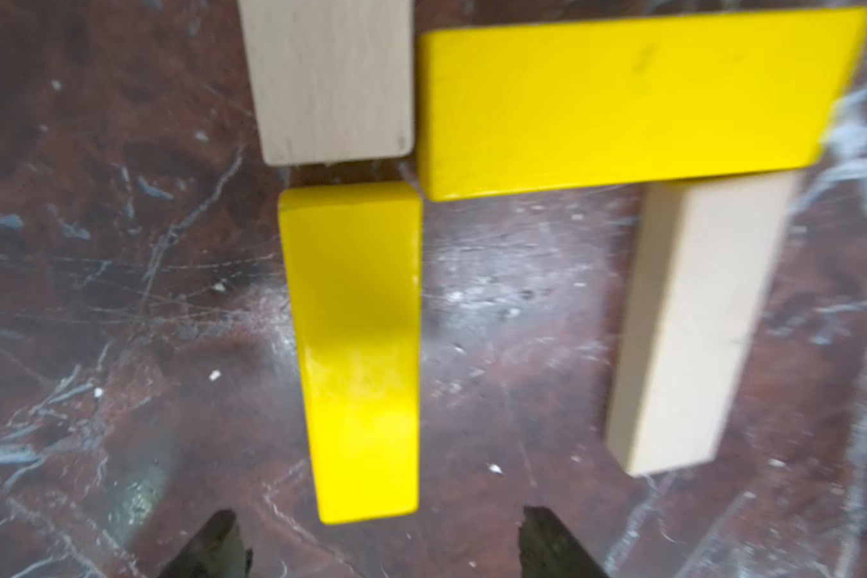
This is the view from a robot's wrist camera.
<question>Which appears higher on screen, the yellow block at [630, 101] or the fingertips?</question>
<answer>the yellow block at [630, 101]</answer>
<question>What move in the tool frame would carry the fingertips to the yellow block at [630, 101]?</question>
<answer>right: 5.0 centimetres, up: 8.0 centimetres and forward: 3.1 centimetres</answer>
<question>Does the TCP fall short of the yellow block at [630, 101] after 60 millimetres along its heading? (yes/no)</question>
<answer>no</answer>
